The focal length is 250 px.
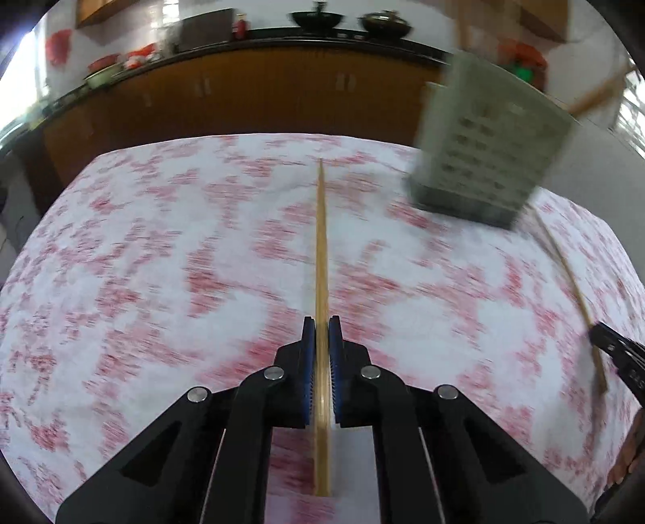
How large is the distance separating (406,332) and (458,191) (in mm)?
136

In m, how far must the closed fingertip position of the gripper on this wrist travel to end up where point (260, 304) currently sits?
0.04

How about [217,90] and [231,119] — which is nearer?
[217,90]

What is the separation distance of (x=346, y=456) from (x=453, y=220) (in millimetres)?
204

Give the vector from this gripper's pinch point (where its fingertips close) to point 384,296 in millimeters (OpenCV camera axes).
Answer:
(38, -14, 17)

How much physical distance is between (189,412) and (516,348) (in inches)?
7.35

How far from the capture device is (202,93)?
1005 mm

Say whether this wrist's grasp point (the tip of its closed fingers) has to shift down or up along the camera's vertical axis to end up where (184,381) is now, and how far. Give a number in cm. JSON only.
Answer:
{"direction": "down", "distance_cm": 2.7}

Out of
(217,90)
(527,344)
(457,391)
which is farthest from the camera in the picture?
(217,90)

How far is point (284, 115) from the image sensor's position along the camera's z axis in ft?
3.79

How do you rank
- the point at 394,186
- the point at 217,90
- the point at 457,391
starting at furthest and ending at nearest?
the point at 217,90 > the point at 394,186 > the point at 457,391

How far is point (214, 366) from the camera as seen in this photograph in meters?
0.11

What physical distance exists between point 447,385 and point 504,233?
208 millimetres

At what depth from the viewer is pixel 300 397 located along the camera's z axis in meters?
0.07

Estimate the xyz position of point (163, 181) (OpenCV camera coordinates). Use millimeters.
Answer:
(-166, -84, 212)

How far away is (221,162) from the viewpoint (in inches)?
9.25

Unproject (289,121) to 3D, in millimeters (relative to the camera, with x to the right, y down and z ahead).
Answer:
(-175, -754, 1180)

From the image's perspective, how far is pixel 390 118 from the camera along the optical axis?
3.755 feet

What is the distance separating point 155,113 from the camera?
1.05 meters

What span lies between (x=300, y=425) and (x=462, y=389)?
0.10 meters

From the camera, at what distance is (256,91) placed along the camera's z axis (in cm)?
103.6

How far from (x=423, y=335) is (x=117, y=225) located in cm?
26.0

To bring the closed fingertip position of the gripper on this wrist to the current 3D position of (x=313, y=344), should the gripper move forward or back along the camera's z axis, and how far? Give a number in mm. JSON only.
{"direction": "back", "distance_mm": 31}

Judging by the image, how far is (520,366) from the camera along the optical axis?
0.12 m

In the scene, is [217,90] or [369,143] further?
[217,90]

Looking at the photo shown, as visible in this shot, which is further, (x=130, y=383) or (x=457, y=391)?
(x=130, y=383)

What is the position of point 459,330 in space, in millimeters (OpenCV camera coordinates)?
(86, 43, 134)
